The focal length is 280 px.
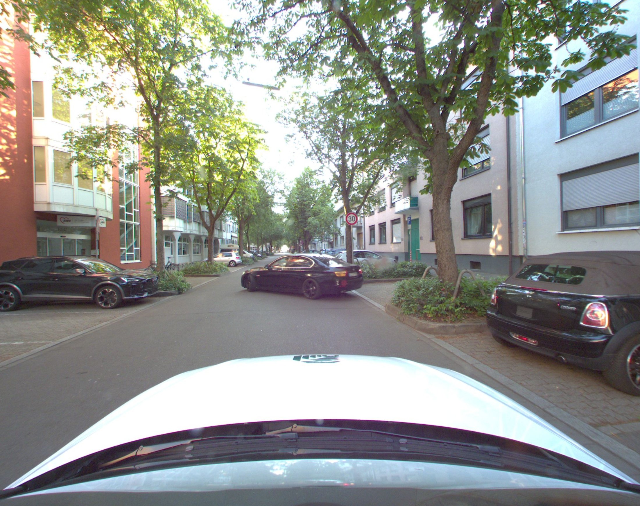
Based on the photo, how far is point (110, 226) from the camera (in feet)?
57.0

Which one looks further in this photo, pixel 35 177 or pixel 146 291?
pixel 35 177

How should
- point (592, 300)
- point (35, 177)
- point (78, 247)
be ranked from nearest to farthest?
point (592, 300), point (35, 177), point (78, 247)

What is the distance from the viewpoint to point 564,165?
9.28 metres

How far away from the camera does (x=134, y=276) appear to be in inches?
331

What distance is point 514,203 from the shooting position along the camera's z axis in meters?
11.3

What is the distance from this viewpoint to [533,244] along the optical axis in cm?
1055

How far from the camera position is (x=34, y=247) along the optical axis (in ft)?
39.4

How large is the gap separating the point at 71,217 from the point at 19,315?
816 cm

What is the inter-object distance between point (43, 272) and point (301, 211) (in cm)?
3559

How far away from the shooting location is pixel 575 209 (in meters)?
9.21

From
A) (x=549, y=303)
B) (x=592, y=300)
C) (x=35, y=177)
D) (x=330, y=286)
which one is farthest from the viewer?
(x=35, y=177)

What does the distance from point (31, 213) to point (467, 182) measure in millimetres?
20031

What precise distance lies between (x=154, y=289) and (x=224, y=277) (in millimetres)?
7828

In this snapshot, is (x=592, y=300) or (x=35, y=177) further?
(x=35, y=177)

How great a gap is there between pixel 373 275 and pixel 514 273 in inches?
346

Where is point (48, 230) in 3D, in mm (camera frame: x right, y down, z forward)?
(-15862, -1312, 15957)

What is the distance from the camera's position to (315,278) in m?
8.85

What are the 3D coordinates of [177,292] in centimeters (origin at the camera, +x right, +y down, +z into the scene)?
(-546, 147, 1059)

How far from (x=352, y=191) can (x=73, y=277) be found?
1269 cm

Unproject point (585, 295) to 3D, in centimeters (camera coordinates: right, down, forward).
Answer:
(292, 46, 320)

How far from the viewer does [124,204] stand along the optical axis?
19.1 m
